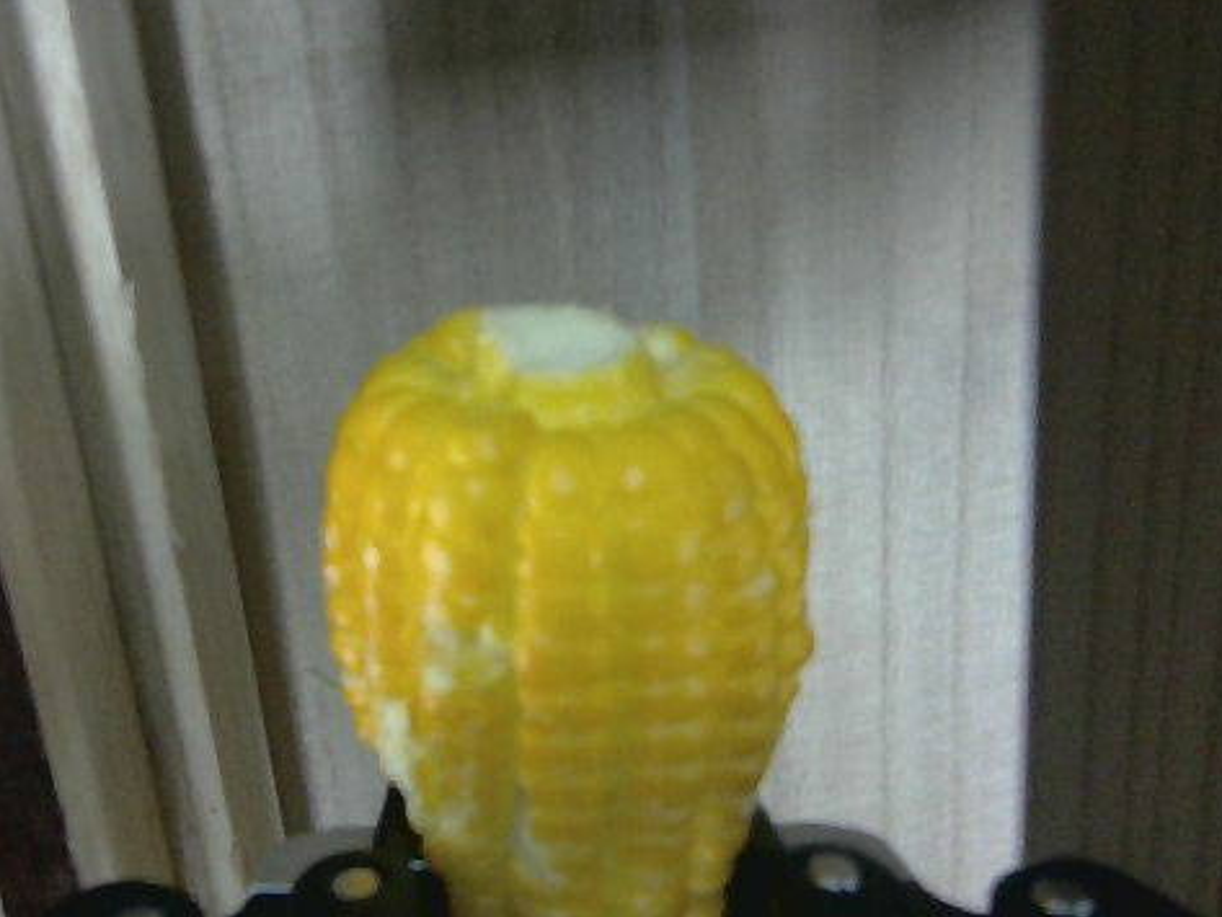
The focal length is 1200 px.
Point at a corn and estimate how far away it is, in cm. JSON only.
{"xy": [569, 489], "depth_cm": 10.4}
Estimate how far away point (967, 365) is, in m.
0.192
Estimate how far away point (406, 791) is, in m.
0.115
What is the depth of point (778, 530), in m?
0.110
